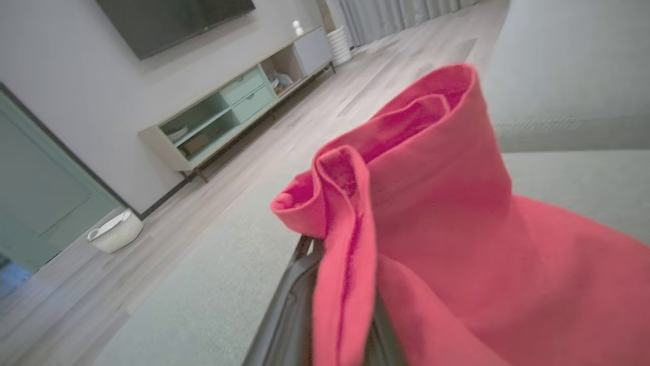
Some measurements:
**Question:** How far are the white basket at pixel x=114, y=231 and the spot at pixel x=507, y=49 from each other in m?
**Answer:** 2.14 m.

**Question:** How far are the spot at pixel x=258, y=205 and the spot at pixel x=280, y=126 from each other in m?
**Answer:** 1.83 m.

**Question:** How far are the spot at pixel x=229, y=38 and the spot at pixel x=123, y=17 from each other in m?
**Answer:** 0.80 m.

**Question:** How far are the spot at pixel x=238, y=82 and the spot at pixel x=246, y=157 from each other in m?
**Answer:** 0.60 m.

